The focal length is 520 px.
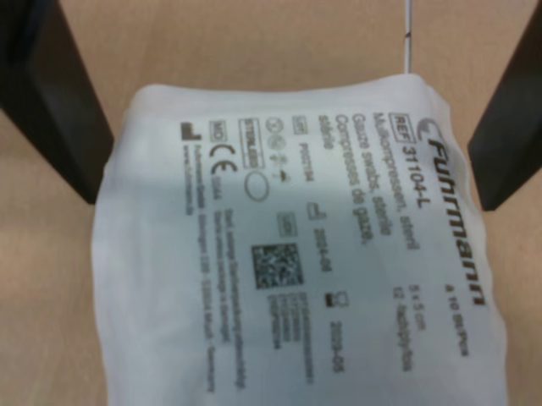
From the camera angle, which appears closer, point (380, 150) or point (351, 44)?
point (380, 150)

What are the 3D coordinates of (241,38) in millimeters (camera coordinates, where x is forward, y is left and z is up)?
(156, 9, 49)

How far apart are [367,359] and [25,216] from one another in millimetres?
88

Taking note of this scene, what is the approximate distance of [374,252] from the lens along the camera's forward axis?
3.64 inches

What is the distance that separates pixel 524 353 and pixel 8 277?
118 mm

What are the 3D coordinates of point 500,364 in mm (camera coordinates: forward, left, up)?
(90, -39, -28)

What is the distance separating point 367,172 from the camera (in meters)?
0.10

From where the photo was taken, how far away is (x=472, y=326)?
0.09m

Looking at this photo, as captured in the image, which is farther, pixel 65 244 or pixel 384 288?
pixel 65 244

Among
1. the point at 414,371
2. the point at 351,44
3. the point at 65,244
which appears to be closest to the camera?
the point at 414,371

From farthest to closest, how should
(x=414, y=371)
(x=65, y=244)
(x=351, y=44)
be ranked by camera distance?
1. (x=351, y=44)
2. (x=65, y=244)
3. (x=414, y=371)

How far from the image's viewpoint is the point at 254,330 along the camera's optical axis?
0.09 meters

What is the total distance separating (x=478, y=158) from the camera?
0.386 ft

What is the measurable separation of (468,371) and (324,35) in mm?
107

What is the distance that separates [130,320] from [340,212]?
0.04m

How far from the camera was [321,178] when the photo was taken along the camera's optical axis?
0.327 feet

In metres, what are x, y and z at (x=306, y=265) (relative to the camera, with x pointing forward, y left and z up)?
(0.090, -0.006, -0.011)

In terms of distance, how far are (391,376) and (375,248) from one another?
22 millimetres

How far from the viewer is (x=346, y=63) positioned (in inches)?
6.04

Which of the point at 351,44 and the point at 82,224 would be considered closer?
the point at 82,224

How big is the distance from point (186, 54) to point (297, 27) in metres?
0.04

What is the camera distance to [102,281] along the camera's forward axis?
0.09m

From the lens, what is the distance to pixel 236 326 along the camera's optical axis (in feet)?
0.28
